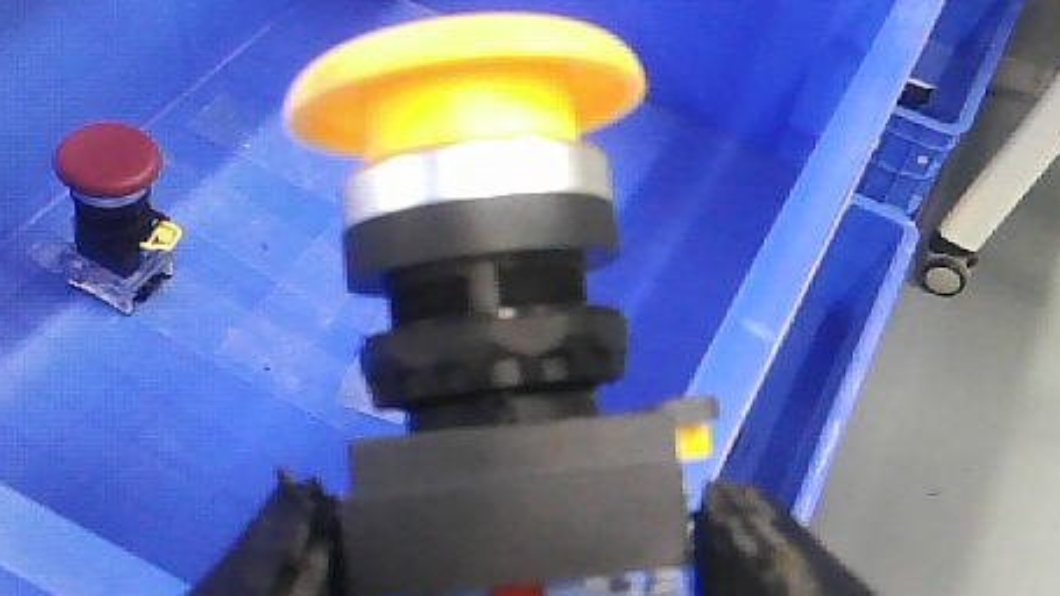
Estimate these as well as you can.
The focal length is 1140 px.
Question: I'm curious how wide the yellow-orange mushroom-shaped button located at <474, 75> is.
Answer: 1.1 cm

